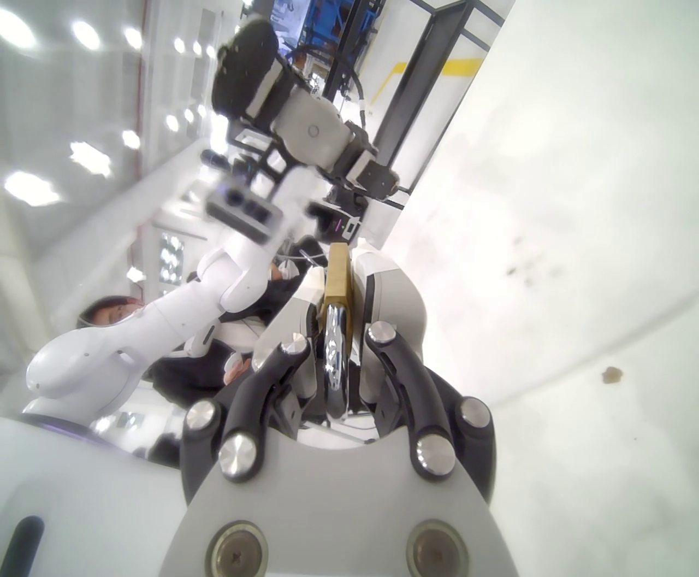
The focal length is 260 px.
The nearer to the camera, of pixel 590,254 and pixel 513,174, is pixel 590,254.
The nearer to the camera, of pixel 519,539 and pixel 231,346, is pixel 519,539.
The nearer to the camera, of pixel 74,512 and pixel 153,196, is pixel 74,512.
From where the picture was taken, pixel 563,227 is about 235 millimeters away.
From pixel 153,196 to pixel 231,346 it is 4579 millimeters.
